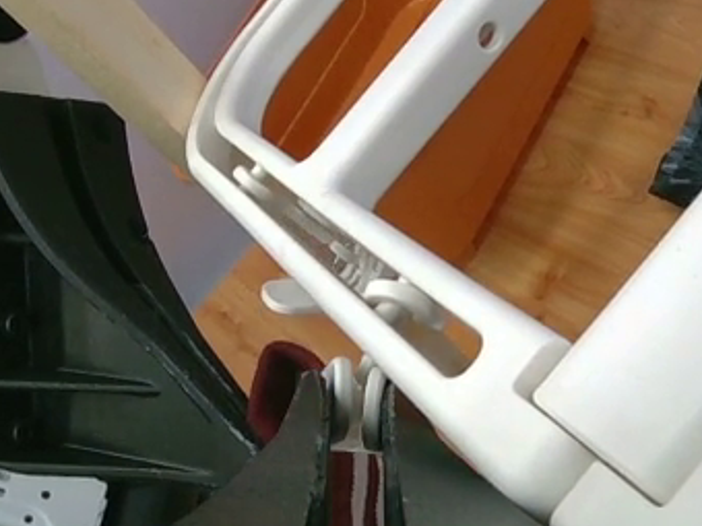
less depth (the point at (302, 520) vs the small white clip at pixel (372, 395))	the point at (302, 520)
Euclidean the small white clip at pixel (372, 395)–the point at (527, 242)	0.551 m
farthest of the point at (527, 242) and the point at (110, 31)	the point at (527, 242)
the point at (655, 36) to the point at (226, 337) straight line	0.489 m
